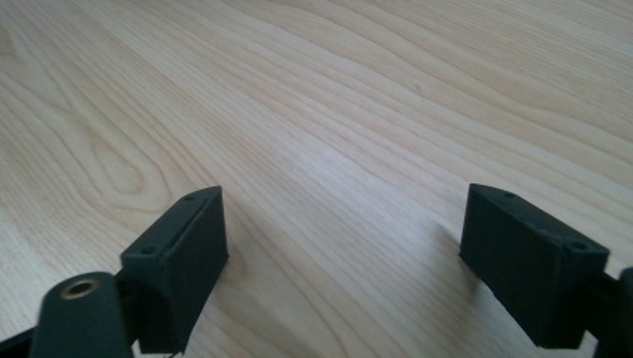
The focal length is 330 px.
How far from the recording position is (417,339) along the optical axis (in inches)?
3.44

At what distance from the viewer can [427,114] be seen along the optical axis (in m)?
0.13

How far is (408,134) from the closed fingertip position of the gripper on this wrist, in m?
0.04

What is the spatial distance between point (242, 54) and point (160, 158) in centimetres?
6.2

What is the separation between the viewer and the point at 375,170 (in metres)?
0.12

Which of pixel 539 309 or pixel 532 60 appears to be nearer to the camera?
pixel 539 309

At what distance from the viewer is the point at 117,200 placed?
11.0 cm

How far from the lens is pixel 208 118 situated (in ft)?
0.42

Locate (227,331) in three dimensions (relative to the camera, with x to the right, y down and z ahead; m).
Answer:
(-0.024, 0.042, 0.089)

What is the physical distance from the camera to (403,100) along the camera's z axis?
0.13 m

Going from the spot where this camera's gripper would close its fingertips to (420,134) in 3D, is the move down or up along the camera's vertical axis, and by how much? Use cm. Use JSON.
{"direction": "up", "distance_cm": 2.3}

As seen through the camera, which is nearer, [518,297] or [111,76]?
[518,297]

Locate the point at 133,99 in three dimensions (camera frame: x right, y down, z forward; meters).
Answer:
(-0.075, -0.033, 0.134)

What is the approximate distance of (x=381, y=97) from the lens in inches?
5.25

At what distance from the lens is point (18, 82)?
139 mm

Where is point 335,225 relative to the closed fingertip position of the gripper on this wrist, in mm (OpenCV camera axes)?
(-3, 9, -8)

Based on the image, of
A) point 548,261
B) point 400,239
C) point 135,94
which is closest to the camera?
point 548,261

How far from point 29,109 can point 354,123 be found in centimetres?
13.2

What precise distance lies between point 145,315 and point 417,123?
108mm

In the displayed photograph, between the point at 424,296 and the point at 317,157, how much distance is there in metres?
0.06

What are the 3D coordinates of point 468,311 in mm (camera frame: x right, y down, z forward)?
(43, 38, 92)

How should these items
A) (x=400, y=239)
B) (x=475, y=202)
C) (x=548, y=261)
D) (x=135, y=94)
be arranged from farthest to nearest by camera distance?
1. (x=135, y=94)
2. (x=400, y=239)
3. (x=475, y=202)
4. (x=548, y=261)

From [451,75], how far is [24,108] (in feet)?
0.59

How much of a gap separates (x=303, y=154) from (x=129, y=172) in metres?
0.06

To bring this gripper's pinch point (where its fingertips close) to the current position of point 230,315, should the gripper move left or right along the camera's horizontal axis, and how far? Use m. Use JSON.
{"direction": "left", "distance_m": 0.033}

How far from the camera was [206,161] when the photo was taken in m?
0.12

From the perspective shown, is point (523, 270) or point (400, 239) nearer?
point (523, 270)
